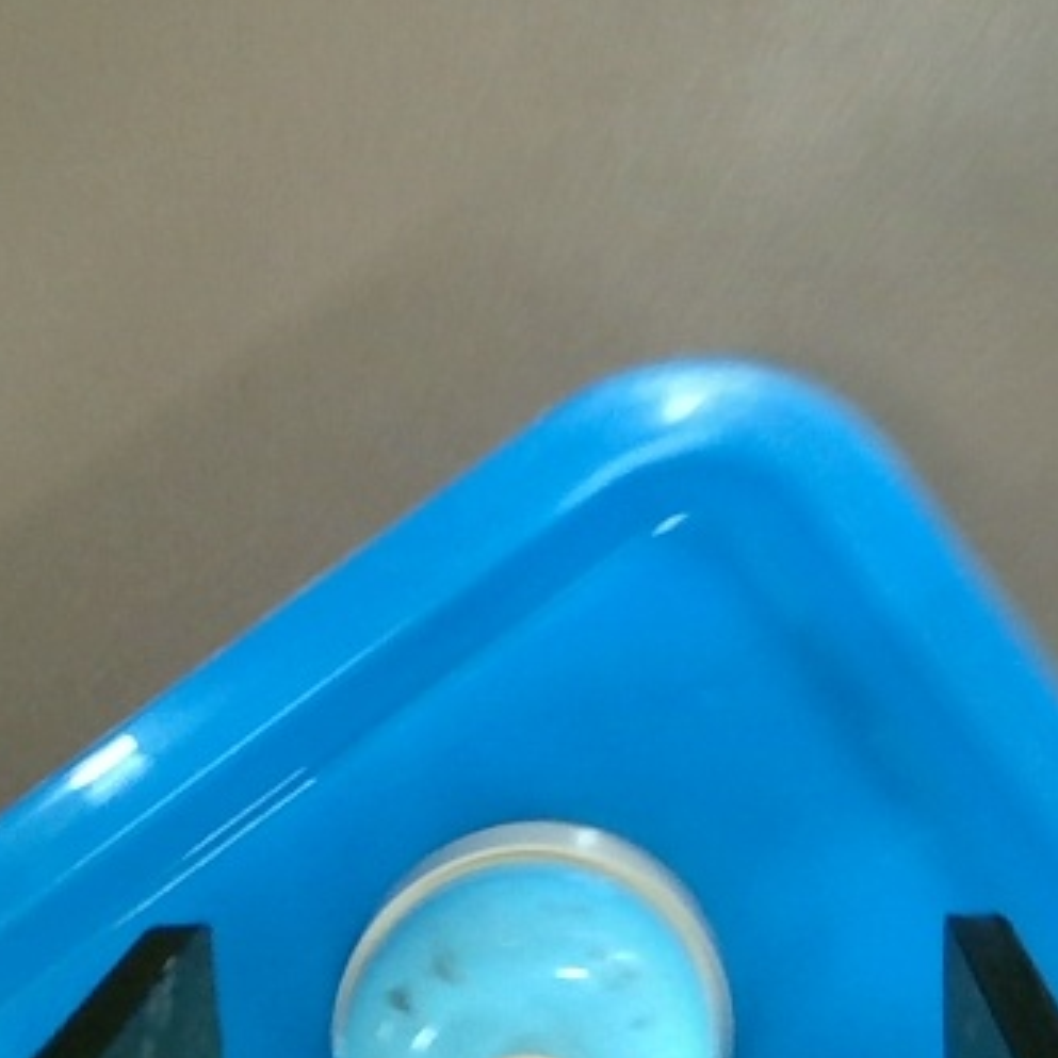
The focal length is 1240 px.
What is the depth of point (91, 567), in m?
0.216
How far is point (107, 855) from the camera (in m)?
0.183
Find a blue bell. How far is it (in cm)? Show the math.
Position in the image: (535, 1030)
Endpoints: (330, 1035), (733, 1035)
Size in the image = 733 - 330 = 403 px
Physical size: about 6.4 cm
Depth = focal length * physical size / size in the image = 1240 * 6.4 / 403 = 19.7 cm
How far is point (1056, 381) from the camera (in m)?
0.225
